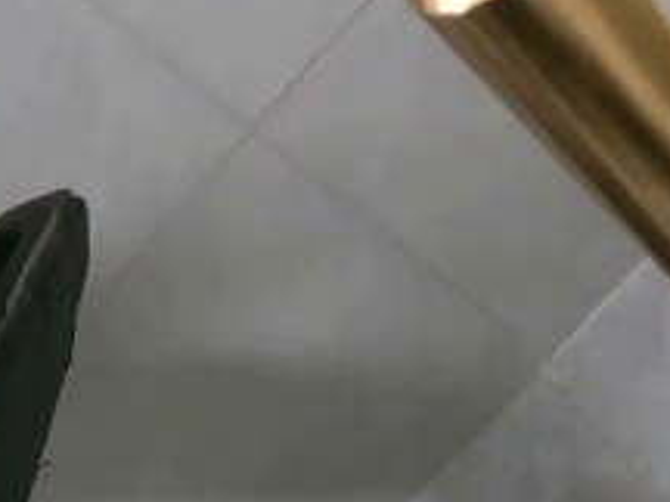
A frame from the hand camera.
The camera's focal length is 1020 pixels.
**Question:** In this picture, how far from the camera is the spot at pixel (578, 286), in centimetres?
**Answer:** 84.8 centimeters

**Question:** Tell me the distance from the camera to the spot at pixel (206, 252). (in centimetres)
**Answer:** 71.3 centimeters

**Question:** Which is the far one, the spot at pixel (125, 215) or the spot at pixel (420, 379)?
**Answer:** the spot at pixel (420, 379)

